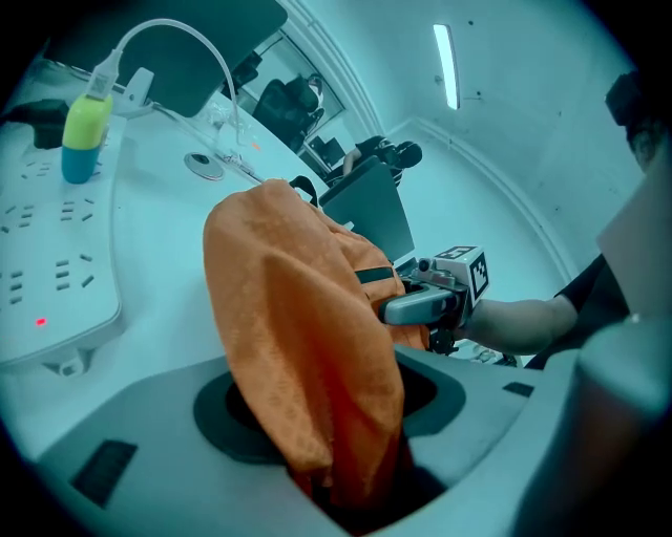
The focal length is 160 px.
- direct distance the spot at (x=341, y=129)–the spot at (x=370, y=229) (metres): 3.20
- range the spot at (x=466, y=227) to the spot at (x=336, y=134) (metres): 2.85
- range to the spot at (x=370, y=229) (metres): 0.64
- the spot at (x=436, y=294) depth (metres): 0.17
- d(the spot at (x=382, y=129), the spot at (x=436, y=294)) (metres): 3.40
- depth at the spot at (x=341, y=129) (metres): 2.52
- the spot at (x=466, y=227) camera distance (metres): 1.82
